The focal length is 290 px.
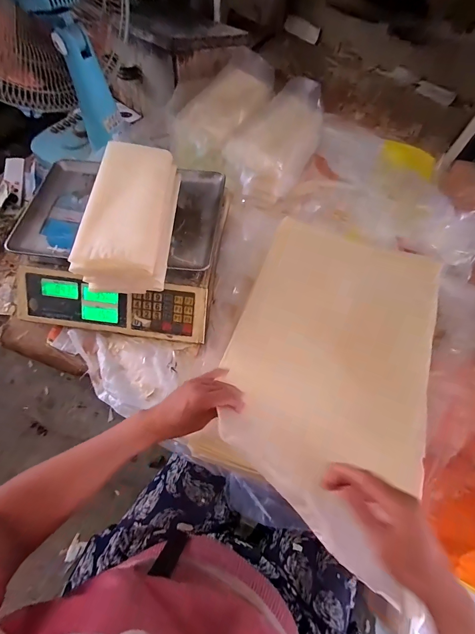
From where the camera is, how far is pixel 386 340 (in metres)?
0.593

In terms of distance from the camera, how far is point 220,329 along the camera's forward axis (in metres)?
0.536

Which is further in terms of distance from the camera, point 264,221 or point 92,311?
point 264,221

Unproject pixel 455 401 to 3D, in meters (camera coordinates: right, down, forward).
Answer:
(0.358, 0.139, 0.480)

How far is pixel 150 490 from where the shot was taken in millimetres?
504

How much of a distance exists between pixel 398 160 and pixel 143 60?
2.229 feet

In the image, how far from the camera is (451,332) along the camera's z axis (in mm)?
532

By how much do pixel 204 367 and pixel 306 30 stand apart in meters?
1.266

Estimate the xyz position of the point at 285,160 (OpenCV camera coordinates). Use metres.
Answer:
(0.100, -0.323, 0.604)

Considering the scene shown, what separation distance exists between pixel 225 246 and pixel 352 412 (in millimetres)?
427

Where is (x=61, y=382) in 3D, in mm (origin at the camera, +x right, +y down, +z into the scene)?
(-569, 214, 949)

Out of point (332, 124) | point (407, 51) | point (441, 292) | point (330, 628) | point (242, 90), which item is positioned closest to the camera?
point (330, 628)

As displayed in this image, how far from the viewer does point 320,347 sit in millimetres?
657

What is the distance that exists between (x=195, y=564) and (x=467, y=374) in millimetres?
515

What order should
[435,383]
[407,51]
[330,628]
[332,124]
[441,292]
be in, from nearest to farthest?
1. [330,628]
2. [435,383]
3. [441,292]
4. [332,124]
5. [407,51]

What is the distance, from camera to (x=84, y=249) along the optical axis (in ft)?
1.311

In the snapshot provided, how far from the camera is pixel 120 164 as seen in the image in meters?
0.467

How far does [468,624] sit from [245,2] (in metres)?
1.577

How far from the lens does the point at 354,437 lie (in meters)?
0.587

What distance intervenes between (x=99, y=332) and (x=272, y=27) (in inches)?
49.75

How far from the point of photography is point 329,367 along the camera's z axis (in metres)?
0.645

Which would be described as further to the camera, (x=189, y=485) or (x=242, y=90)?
(x=242, y=90)

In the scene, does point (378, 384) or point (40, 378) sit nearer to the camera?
point (378, 384)
